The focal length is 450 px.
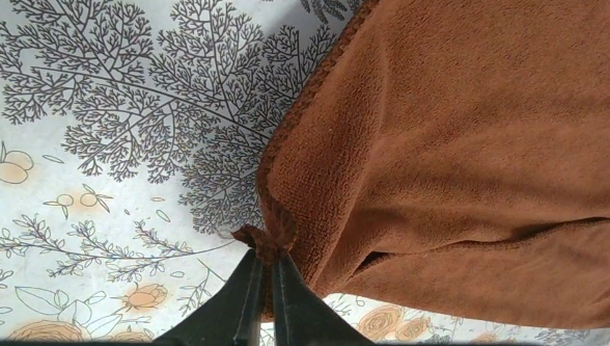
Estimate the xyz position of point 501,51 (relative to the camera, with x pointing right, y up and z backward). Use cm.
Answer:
(9.3, 5.8, -22.2)

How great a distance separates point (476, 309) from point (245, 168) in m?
0.24

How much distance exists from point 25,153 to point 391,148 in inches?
6.32

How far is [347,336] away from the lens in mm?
77

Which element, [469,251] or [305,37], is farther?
[469,251]

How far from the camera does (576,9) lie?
0.23 m

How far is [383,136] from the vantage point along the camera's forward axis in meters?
0.22

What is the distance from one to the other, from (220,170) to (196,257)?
5.1cm

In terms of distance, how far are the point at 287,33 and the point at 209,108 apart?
43 mm

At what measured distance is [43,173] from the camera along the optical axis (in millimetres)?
166

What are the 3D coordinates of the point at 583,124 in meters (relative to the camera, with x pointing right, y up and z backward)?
(0.164, 0.028, -0.275)

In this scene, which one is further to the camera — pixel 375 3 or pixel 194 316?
pixel 375 3

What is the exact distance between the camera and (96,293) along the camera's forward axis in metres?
0.21

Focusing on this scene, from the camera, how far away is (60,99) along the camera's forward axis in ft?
0.51

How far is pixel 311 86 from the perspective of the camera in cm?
18.7

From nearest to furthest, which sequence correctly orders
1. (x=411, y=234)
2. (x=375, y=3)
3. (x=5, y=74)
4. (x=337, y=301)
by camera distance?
(x=5, y=74) < (x=375, y=3) < (x=411, y=234) < (x=337, y=301)

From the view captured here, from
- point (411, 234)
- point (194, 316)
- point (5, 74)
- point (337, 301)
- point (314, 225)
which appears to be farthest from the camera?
point (337, 301)

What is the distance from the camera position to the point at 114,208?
0.19 meters

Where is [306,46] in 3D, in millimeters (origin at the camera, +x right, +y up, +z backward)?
(0, 51, -183)

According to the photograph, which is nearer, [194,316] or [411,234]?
[194,316]

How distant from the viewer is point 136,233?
198 millimetres

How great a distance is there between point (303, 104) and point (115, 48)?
7.6cm

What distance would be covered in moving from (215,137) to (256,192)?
37mm
